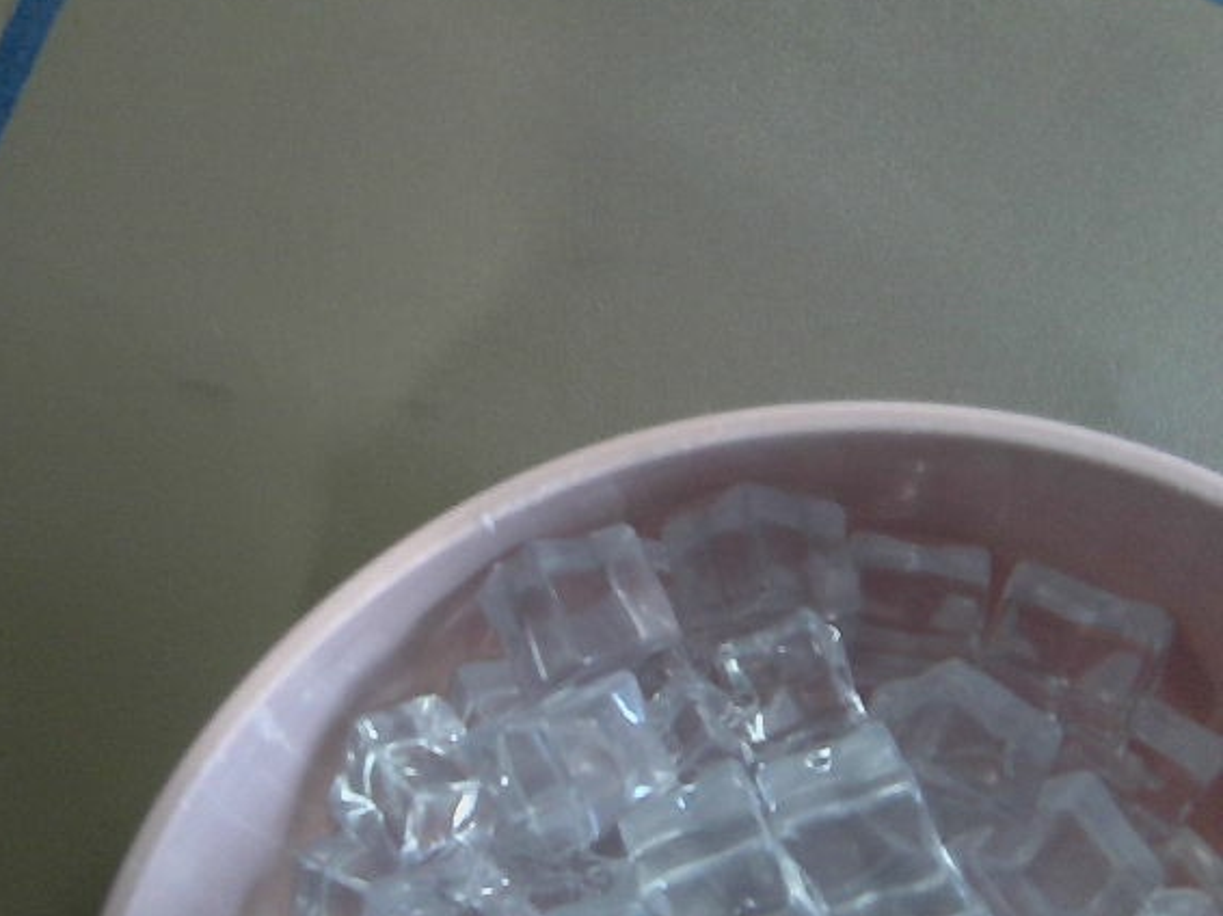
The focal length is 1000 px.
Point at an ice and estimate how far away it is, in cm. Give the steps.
Pixel: (979, 748)
Edge pixels: (934, 665), (1021, 815)
Size in the image = √((1021 - 934)² + (815 - 665)²) = 173 px
Physical size ≈ 2.7 cm
Depth = focal length × physical size / size in the image = 1000 × 2.7 / 173 = 15.6 cm
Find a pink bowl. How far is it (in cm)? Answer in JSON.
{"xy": [1109, 510], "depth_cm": 13.2}
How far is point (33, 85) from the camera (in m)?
0.22
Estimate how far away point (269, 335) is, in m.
0.22
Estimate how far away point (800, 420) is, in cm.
11.8
